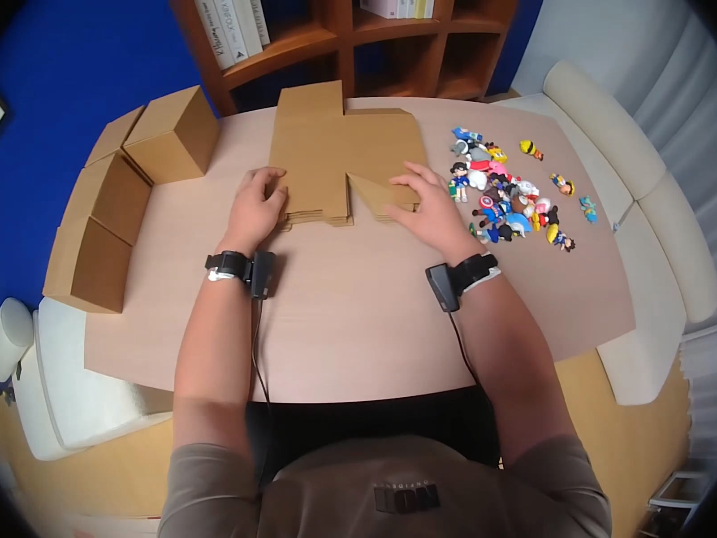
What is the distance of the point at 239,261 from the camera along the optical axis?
0.374m

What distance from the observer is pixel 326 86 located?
0.529 meters

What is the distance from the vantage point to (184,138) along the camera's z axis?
40.9cm

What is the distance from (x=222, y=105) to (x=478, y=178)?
64.5 centimetres

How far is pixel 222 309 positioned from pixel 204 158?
0.368m

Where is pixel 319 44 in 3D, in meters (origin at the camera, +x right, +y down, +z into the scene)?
(-0.103, -0.603, 0.550)

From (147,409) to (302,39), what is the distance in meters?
1.319

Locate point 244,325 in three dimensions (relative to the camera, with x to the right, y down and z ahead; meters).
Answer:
(-0.160, 0.081, 0.359)

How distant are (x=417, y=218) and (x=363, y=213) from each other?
102 mm

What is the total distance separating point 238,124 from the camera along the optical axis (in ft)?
1.948

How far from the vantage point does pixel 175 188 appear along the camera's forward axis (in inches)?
18.53

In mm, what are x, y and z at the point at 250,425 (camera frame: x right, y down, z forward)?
(-171, 252, 364)

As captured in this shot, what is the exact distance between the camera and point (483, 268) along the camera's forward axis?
1.168 ft

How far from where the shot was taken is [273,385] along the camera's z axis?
1.221 ft

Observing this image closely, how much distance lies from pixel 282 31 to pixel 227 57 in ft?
0.611

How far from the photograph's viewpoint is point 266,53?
1.741 feet

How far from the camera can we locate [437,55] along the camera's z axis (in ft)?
2.462
